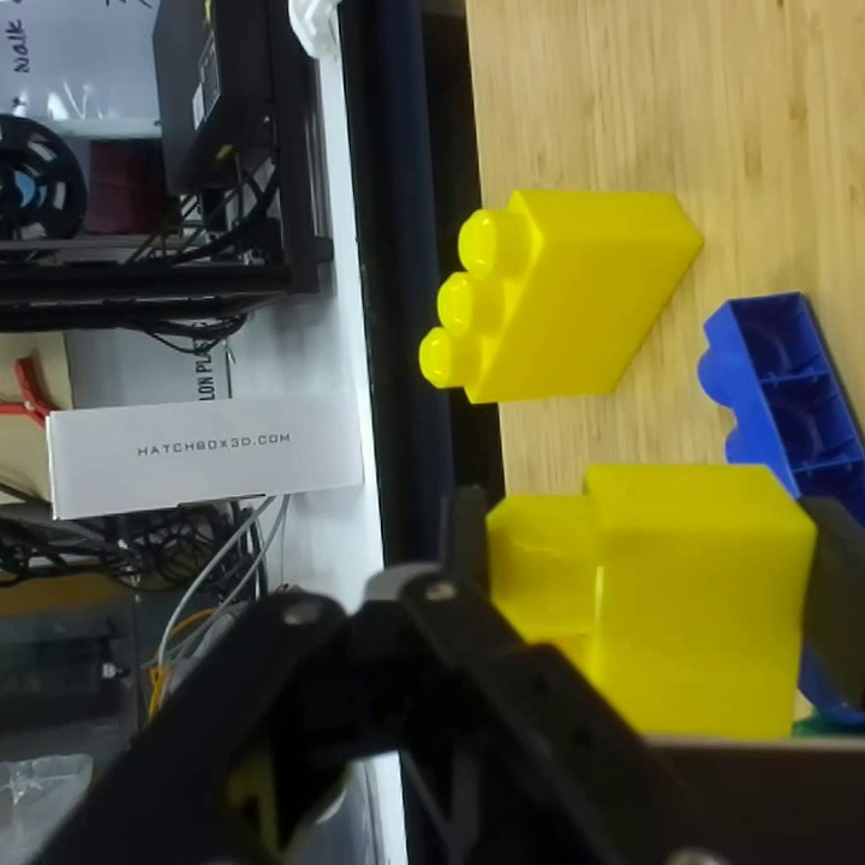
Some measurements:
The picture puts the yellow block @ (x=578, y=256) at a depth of 13.9 inches.
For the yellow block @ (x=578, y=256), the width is 4.1 inches.
